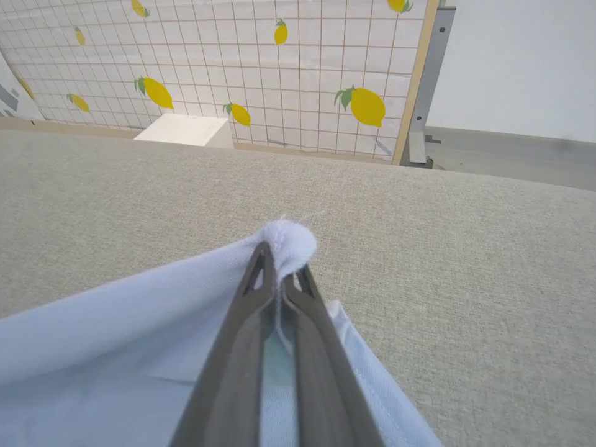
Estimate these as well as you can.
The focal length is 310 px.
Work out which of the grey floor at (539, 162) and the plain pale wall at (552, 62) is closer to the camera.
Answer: plain pale wall
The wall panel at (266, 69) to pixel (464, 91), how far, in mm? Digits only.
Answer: 500
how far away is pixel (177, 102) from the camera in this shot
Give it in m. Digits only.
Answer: 0.811
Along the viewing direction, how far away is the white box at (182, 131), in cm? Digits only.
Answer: 78.2
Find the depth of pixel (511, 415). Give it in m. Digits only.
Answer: 0.153
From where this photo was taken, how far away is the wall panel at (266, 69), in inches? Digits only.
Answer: 27.1
